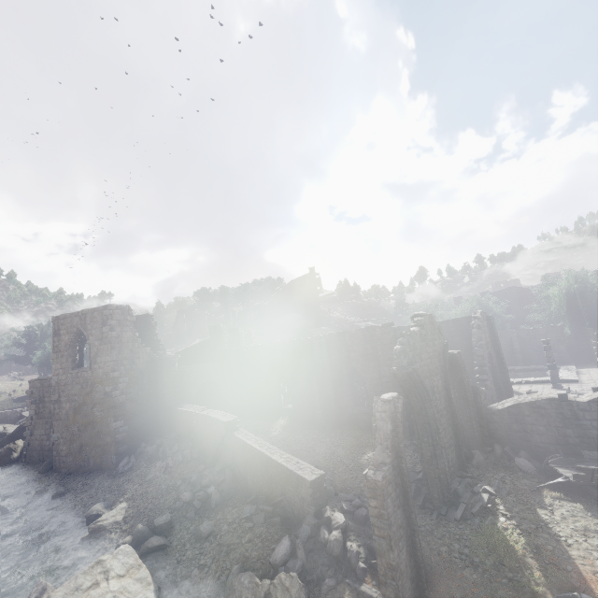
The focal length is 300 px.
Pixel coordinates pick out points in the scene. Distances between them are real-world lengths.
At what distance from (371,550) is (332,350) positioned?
1383 centimetres

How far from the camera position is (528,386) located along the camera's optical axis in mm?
26484

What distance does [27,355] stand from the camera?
58906 millimetres

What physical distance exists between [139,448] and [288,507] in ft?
43.4

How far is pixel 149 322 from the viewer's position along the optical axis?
1080 inches

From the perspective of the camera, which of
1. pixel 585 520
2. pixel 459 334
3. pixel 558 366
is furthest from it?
pixel 558 366

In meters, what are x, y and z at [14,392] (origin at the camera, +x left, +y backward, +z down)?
(50.82, -53.41, 16.77)

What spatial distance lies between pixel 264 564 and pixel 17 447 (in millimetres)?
26850

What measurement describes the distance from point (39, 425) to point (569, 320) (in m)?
55.1

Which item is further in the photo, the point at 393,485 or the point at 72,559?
the point at 72,559

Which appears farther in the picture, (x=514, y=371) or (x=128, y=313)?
(x=514, y=371)

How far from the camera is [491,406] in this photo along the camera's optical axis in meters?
16.9

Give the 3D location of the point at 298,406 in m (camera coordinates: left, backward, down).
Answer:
(0.04, -25.42, 9.18)

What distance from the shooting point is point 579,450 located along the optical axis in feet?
46.3

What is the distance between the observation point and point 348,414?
879 inches

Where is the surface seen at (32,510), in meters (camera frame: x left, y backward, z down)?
(15.88, -17.80, 12.60)

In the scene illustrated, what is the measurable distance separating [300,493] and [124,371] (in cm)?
1632

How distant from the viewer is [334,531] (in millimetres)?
11008

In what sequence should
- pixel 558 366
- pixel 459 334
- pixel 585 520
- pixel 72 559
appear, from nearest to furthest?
pixel 585 520, pixel 72 559, pixel 459 334, pixel 558 366

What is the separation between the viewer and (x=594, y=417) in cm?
1381

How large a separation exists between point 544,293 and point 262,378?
39653 millimetres

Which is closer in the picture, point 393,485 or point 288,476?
point 393,485

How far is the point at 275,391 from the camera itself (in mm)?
27297
